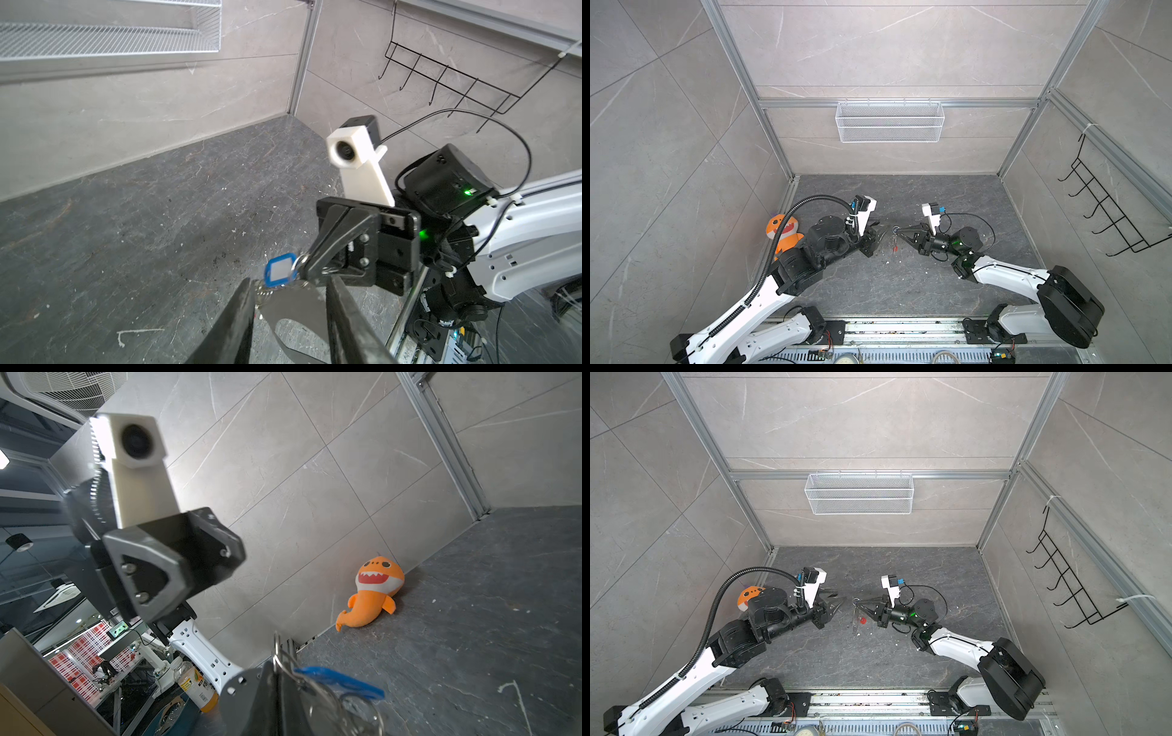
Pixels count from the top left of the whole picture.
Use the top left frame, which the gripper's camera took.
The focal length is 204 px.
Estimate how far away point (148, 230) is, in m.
0.450
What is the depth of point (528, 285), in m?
0.317
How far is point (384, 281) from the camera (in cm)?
18.5
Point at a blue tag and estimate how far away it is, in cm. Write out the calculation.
Location: (279, 271)
Edge pixels: (276, 257), (285, 283)
Size in the image = √((285 - 276)² + (283 - 257)²) = 28 px
True size ≈ 2.0 cm
Distance from the camera = focal length × true size / size in the image = 204 × 2.0 / 28 = 14.6 cm
